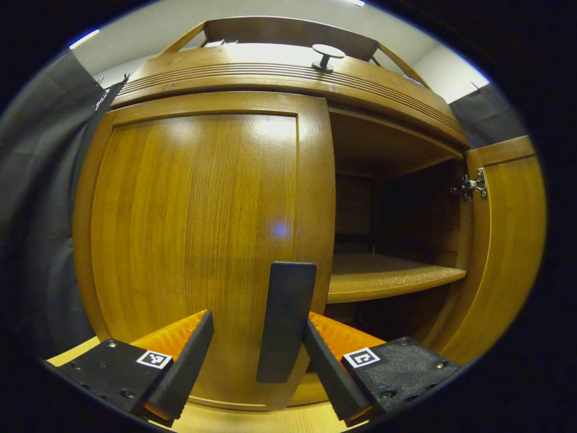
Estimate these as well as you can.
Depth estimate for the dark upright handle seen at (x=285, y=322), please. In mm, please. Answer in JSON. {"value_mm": 118}
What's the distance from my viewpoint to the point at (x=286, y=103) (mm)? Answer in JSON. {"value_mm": 166}
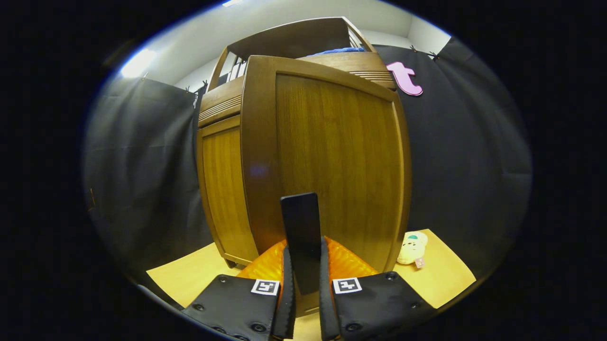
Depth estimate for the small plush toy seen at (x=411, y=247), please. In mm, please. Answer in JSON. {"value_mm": 391}
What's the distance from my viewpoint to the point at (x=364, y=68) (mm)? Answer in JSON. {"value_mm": 241}
